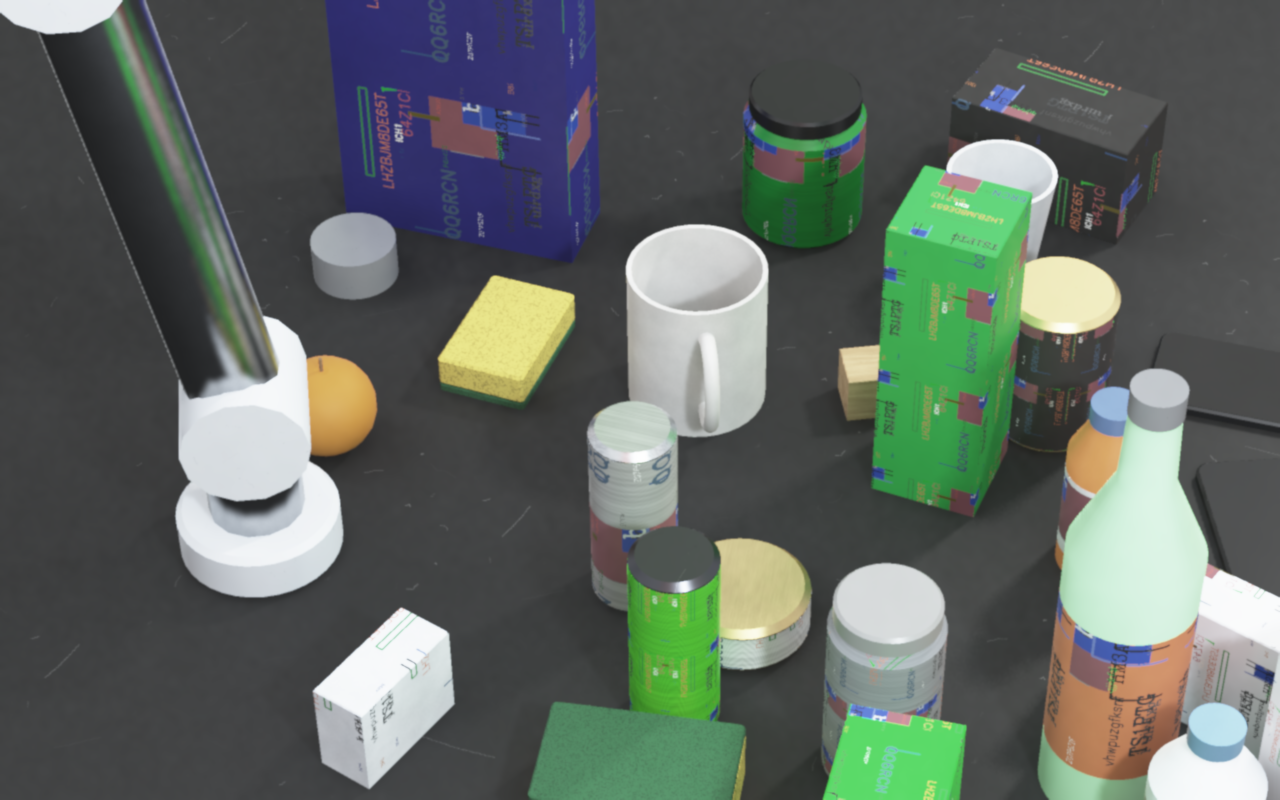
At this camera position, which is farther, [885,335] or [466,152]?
[466,152]

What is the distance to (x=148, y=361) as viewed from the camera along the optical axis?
1970 millimetres

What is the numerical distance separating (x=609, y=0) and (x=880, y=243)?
0.362 m

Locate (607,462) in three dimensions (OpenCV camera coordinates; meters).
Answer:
(-0.019, 0.037, 1.706)

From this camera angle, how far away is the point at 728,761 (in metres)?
1.646

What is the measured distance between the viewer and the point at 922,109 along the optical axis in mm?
2172

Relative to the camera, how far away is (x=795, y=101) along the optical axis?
199.6cm

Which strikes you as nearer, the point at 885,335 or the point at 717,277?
the point at 885,335

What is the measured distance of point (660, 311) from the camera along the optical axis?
1.844 meters

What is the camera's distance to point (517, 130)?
1978 millimetres

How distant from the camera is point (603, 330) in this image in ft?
6.523

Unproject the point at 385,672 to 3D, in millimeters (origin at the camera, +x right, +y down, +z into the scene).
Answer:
(-146, 156, 1669)

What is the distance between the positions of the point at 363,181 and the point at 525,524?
0.334 m

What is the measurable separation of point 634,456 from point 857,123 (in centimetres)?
40.6

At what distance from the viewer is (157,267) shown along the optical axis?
164.7cm

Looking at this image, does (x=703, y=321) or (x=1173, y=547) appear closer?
(x=1173, y=547)

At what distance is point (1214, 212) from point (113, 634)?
2.744ft
